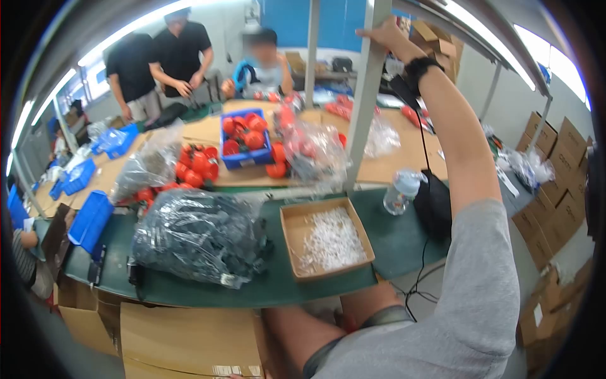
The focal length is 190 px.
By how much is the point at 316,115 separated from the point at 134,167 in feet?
2.85

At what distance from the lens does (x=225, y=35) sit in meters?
1.59

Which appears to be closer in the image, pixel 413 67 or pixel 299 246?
pixel 413 67

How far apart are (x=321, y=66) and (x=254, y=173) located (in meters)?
1.84

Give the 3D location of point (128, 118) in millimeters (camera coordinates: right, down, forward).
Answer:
(-1564, -646, 1093)

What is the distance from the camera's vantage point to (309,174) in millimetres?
590

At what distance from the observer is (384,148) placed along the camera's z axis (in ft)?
2.24

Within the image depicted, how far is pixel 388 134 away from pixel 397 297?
59.2cm

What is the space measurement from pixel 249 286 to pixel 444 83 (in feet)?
1.68

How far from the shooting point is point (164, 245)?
1.065ft

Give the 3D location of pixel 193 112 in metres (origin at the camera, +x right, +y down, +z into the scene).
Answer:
(-0.719, -0.510, 1.043)

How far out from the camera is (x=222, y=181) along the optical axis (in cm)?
61.1

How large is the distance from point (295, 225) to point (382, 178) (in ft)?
1.49

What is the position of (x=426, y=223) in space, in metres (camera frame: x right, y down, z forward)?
(0.382, 0.101, 0.517)

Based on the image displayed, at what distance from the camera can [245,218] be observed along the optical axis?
0.46 meters

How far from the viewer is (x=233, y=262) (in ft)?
1.29

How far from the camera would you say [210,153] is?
2.255ft

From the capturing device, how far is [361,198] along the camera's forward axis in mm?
595

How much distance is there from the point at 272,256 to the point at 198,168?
363 mm
